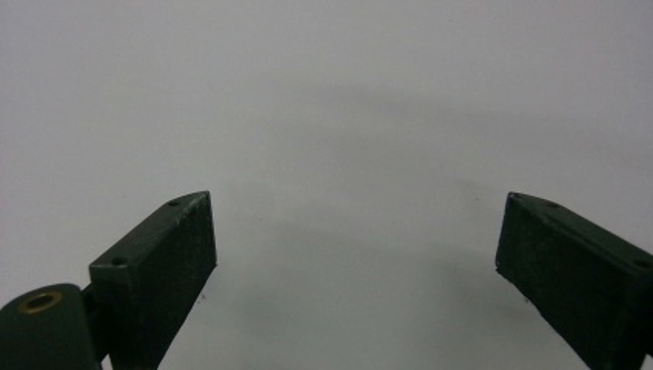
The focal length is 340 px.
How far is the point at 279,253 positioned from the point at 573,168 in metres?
0.120

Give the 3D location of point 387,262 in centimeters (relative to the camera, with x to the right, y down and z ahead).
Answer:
(2.1, 2.7, 11.6)

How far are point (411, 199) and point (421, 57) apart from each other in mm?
78

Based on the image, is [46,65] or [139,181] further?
[46,65]

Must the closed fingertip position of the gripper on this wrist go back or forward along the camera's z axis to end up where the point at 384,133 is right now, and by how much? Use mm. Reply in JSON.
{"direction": "forward", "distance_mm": 30}

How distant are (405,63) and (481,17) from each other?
55 mm

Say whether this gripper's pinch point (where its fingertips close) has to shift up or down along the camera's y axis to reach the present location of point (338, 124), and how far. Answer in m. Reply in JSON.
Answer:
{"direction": "up", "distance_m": 0.033}

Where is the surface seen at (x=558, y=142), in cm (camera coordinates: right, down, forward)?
(9.7, -1.7, 13.8)

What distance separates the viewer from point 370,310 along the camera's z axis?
0.358 feet

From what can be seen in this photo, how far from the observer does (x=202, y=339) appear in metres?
0.106

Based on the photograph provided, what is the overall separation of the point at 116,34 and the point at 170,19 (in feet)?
0.096

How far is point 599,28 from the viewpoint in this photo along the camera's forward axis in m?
0.170

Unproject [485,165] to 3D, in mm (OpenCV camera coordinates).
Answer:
(64, -8, 134)

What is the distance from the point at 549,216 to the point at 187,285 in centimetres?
8.4

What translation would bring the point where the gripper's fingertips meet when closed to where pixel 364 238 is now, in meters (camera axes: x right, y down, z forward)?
(0.005, 0.013, 0.008)

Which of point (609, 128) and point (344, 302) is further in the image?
point (609, 128)

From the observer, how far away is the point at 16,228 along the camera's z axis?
0.126 m

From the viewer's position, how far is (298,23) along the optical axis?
0.178 meters

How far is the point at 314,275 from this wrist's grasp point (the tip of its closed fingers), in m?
0.028

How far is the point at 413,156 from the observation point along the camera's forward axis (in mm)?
136

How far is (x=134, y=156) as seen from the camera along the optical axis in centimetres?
14.0

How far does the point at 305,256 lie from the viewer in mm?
118

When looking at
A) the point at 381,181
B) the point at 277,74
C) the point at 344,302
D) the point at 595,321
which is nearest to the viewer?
the point at 595,321

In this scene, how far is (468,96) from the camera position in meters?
0.151

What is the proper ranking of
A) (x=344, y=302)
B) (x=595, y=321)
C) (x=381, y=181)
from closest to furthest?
1. (x=595, y=321)
2. (x=344, y=302)
3. (x=381, y=181)

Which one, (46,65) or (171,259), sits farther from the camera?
(46,65)

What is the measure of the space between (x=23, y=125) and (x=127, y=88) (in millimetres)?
46
